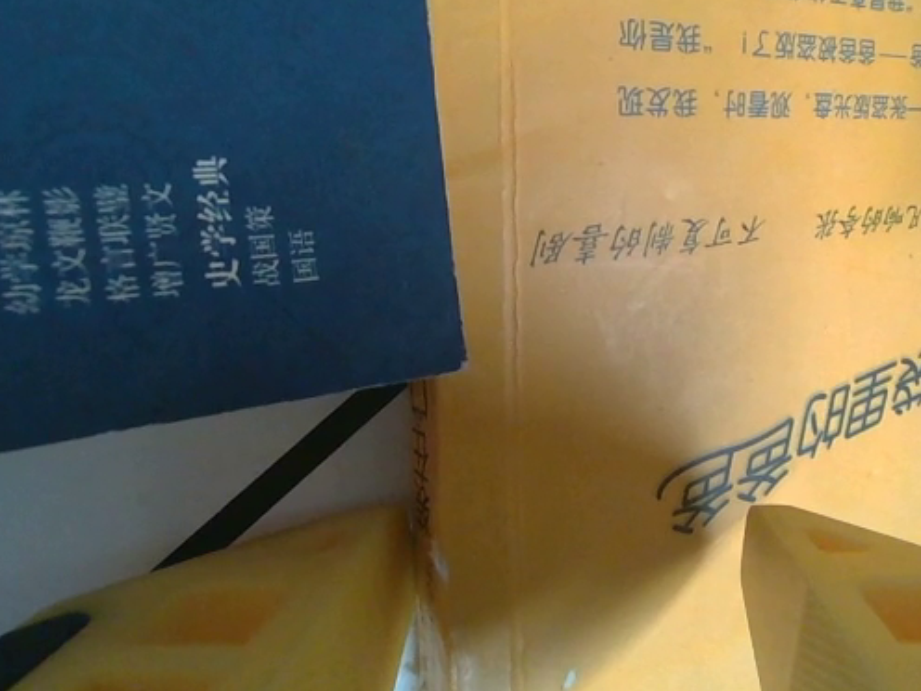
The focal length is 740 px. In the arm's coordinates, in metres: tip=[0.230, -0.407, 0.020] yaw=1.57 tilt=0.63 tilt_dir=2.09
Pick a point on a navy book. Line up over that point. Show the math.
Navy book: pixel (181, 99)
Spot straight below the gripper: (575, 539)
Offset right in the picture ≈ -0.041 m
Offset up in the picture ≈ 0.054 m
Picture right, in the arm's axes = (cos(yaw), sin(yaw)) = (cos(1.57), sin(1.57)) = (0.001, 1.000)
Picture up, in the arm's axes = (-sin(yaw), cos(yaw)) = (-1.000, 0.001)
Move = offset right × picture right + offset up × picture up = -0.041 × (0.001, 1.000) + 0.054 × (-1.000, 0.001) = (-0.054, -0.041) m
Target = tip + move = (0.230, -0.407) + (-0.054, -0.041) = (0.176, -0.448) m
Distance to move = √((-0.054)² + (-0.041)²) = 0.068 m
Lined up before moving (within 0.02 m)? 0.068 ≥ 0.02, so no
